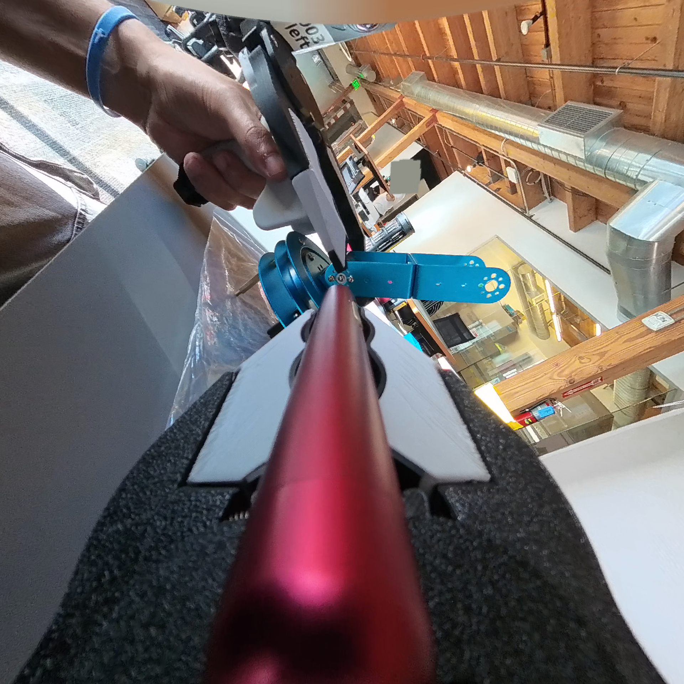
From the look of it, the surface at <434, 50> is 4.72 m from the camera.
From the look of it, the surface at <307, 162> is 0.18 m from the camera.
From the look of it, the surface at <565, 301> is 4.34 m from the camera.
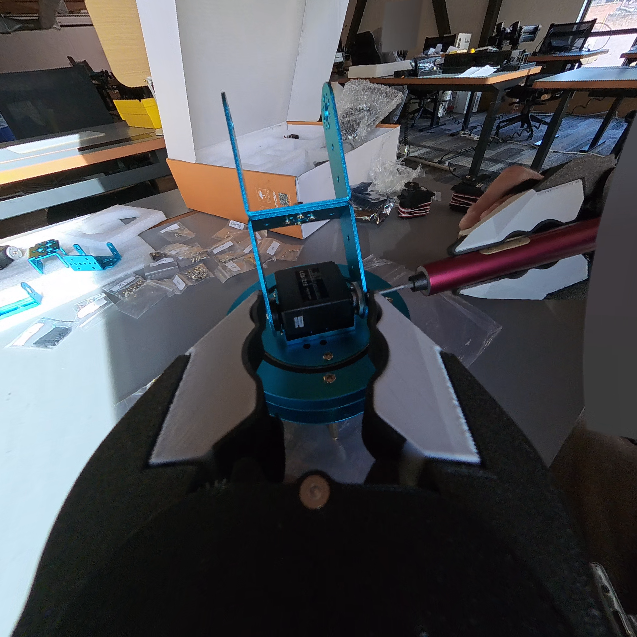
From the look of it, the surface at <27, 64> is 4.60 m from the camera.
From the look of it, the surface at <59, 262> is 0.39 m from the camera.
From the look of it, the surface at <426, 408> is 0.07 m from the camera.
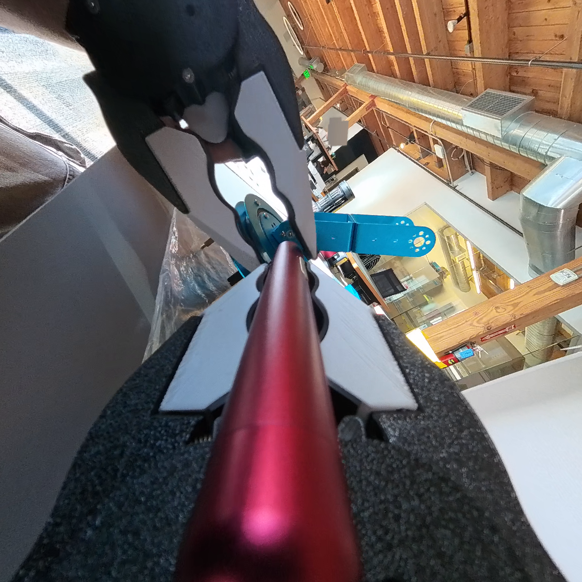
From the look of it, the surface at <324, 445> is 0.04 m from the camera.
From the look of it, the surface at <507, 178> is 4.15 m from the camera.
From the look of it, the surface at <391, 25> is 4.06 m from the camera.
